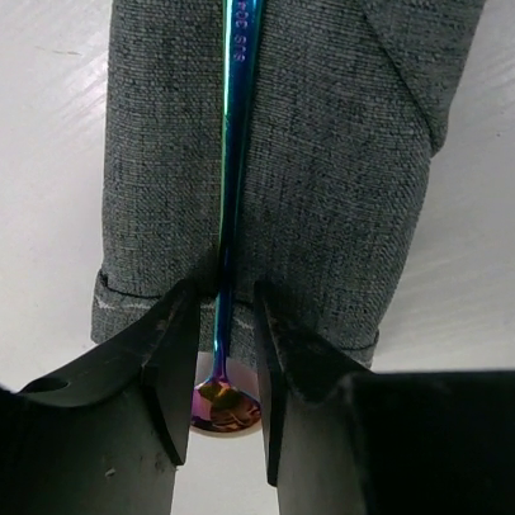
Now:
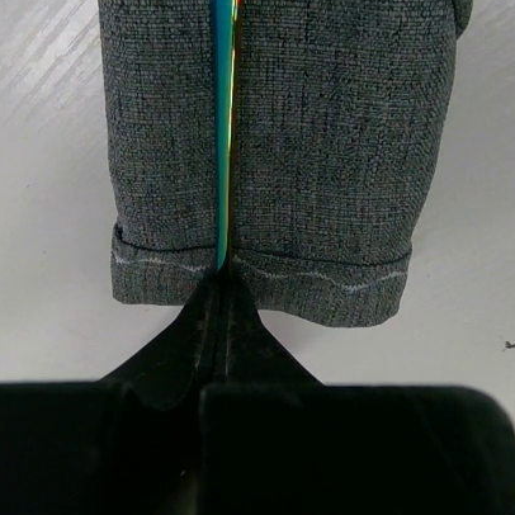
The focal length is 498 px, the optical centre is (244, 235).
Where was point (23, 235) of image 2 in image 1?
[31, 298]
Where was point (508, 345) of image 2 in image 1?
hidden
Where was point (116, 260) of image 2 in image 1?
moved
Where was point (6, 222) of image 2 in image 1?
[19, 284]
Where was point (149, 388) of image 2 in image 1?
on the gripper
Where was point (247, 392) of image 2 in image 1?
on the gripper
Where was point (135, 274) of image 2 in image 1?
moved
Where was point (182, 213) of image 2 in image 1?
moved
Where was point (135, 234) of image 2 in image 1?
moved
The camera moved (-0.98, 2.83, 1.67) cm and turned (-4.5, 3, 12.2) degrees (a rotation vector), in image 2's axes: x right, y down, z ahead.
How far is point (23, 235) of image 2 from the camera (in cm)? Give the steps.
In image 1: (31, 298)
Lens distortion: small
Without the rotation = (31, 298) rotated by (4.5, -3, -12.2) degrees = (16, 307)
Shift in y = 307 − 235 = 72 px
Pixels from centre = 307 − 235 = 72 px
Depth = (focal length × move down − pixels from centre × move ahead) / shift = (498 × 2.83 − 72 × 1.67) / 72 = (1409.34 − 120.24) / 72 = 1289.1 / 72 = 17.9 cm
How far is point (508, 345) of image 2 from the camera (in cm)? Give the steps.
In image 1: hidden, so can't triangulate
Estimated depth ≈ 19.8 cm
